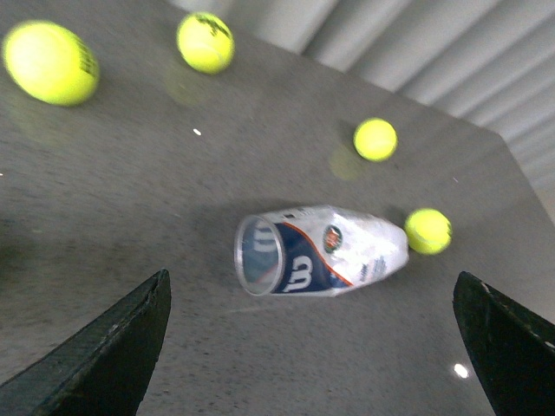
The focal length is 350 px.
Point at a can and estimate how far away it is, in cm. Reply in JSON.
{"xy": [323, 250], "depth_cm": 34.5}
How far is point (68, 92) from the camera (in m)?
0.306
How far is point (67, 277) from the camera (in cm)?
26.8
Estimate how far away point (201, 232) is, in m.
0.353
